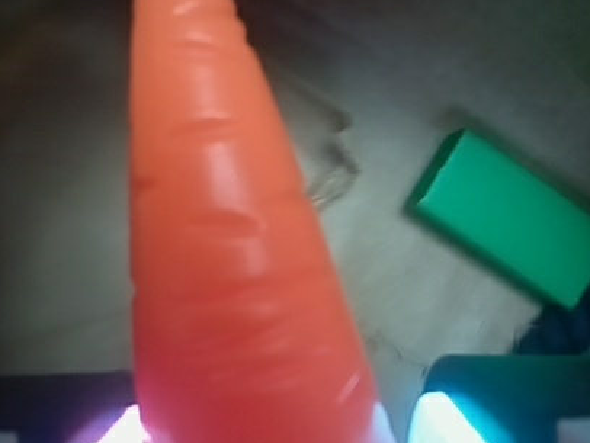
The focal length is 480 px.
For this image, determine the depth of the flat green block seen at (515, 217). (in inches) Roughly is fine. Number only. 6
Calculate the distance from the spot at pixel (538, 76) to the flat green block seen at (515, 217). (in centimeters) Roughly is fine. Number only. 4
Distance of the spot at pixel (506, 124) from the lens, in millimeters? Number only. 152
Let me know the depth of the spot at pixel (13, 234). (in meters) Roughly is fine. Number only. 0.14
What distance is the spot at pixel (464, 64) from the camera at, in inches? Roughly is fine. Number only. 6
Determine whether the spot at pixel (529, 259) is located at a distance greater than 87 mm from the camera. Yes.
